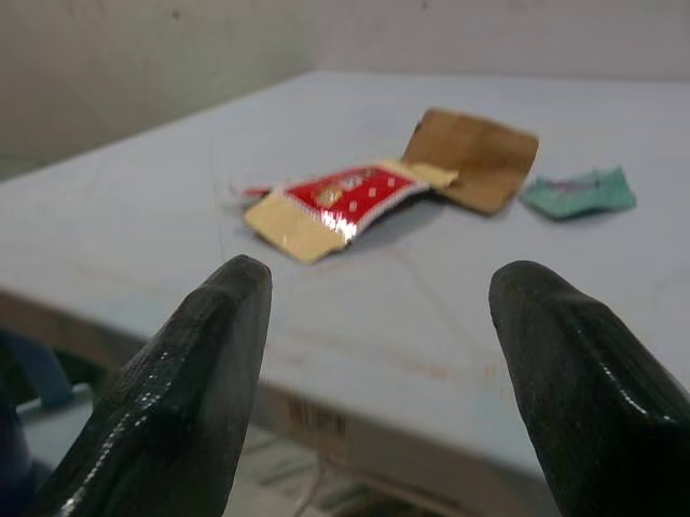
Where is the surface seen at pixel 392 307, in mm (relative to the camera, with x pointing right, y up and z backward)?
(28, -31, -246)

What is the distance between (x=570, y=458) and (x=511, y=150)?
334 mm

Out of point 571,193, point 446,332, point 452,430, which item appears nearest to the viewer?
point 452,430

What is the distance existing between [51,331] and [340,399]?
0.20 metres

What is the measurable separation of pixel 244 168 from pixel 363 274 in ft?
0.74

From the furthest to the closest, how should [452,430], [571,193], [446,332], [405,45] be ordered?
[405,45], [571,193], [446,332], [452,430]

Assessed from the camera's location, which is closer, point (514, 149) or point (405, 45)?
point (514, 149)

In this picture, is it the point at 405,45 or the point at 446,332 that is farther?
the point at 405,45

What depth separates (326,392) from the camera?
0.649 feet

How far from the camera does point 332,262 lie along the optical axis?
11.34 inches

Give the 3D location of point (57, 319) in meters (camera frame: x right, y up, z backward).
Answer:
(-0.173, -0.040, -0.265)

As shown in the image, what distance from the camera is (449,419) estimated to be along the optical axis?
7.21 inches

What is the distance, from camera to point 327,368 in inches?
8.28

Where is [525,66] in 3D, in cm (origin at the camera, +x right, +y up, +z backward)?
(36.5, 37.4, -87.0)

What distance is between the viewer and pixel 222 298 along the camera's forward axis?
0.245 ft

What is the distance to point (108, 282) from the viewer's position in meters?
0.28

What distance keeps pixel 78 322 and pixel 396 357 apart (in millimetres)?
186

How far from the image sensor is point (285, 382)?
20.4cm

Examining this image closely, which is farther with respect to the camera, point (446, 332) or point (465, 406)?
point (446, 332)

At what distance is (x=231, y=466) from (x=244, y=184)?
0.35m

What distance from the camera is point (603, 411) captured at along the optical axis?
0.201 feet

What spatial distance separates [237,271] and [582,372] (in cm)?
6.5

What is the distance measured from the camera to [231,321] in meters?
0.07
